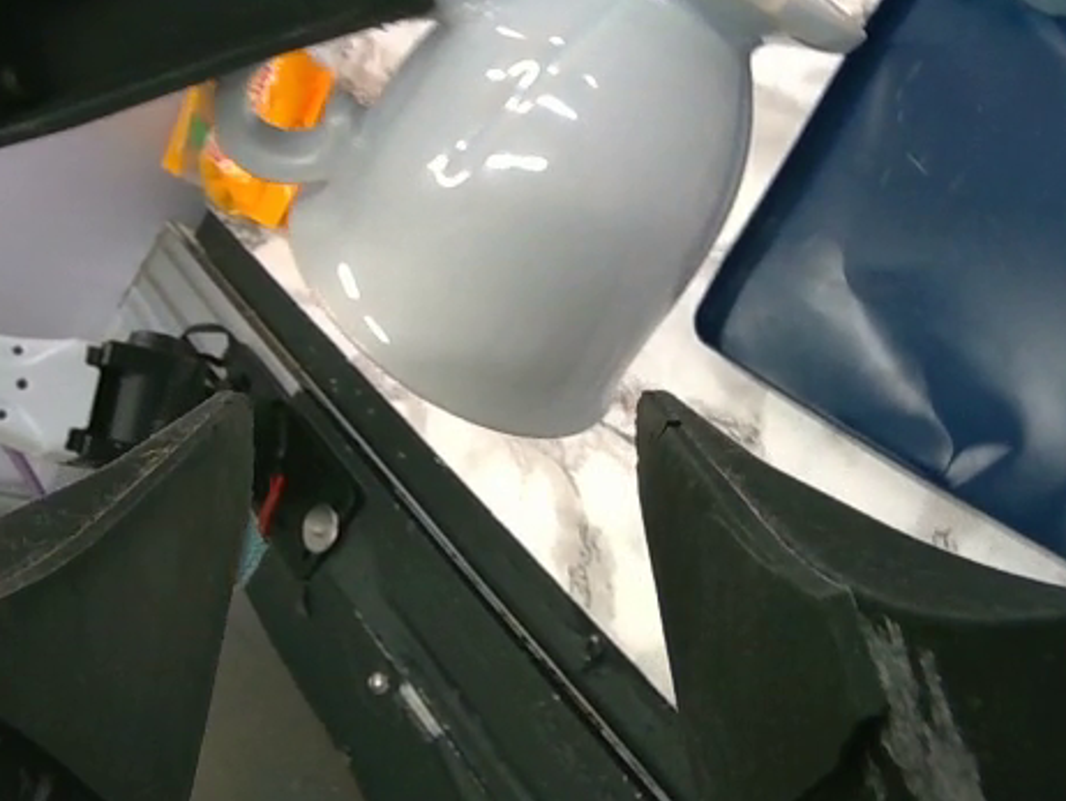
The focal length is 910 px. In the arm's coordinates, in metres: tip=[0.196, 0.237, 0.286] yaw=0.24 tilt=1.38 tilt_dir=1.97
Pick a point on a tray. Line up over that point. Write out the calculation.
Tray: at (967, 271)
Spot straight below the gripper: (927, 586)
Offset right in the image ~ 0.042 m
Offset up in the image ~ 0.116 m
Image right, in the arm's axes = (cos(yaw), sin(yaw)) = (cos(0.24), sin(0.24)) = (0.971, 0.238)
Image up, in the arm's axes = (-sin(yaw), cos(yaw)) = (-0.238, 0.971)
Move = offset right * image right + offset up * image up = 0.042 * (0.971, 0.238) + 0.116 * (-0.238, 0.971) = (0.013, 0.123) m
Goal = tip + move = (0.196, 0.237) + (0.013, 0.123) = (0.209, 0.360) m
Distance to move = sqrt(0.013**2 + 0.123**2) = 0.124 m
Lined up already (within 0.02 m)? 0.124 >= 0.02, so no
